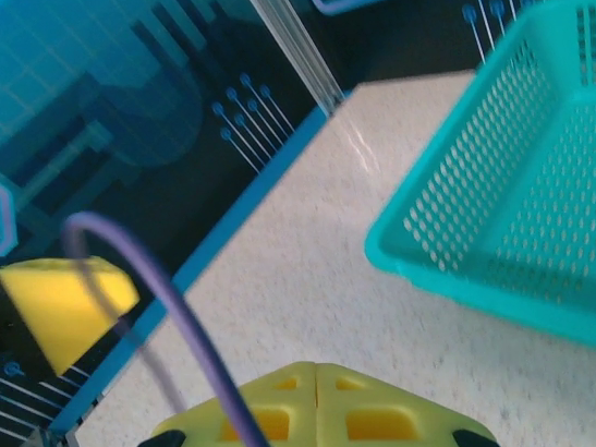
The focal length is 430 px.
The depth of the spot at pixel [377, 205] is 524 mm.
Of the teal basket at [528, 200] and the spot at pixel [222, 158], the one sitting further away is the spot at pixel [222, 158].
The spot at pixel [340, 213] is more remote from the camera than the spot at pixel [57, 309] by 361 mm.
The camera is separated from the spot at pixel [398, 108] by 646 mm.
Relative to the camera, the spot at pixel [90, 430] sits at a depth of 547 mm.
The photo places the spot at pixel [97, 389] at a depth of 635 mm.
